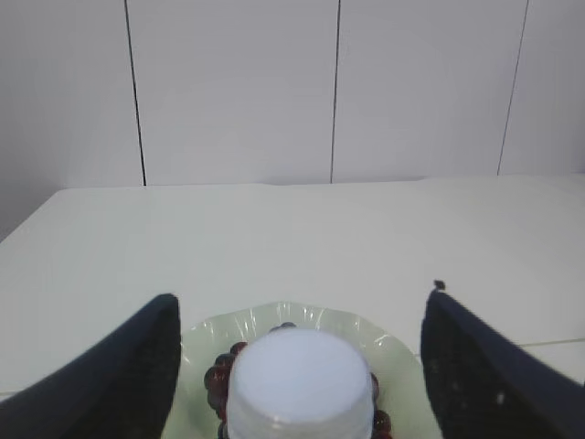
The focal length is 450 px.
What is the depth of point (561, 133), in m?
1.03
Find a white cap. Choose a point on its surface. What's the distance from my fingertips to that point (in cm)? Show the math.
Where the fingertips would meet: pixel (301, 323), depth ≈ 12.0 cm
White cap: pixel (300, 382), depth ≈ 11.7 cm
Ahead = object depth − fingertip depth = 11.7 − 12.0 = -0.3 cm
Right of the fingertips ≈ 0.0 cm
Down from the fingertips ≈ 1.4 cm
Distance = √(ahead² + right² + down²) = √((-0.3)² + 0.0² + 1.4²) = 1.4 cm
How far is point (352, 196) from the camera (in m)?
0.89
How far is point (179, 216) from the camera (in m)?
0.78
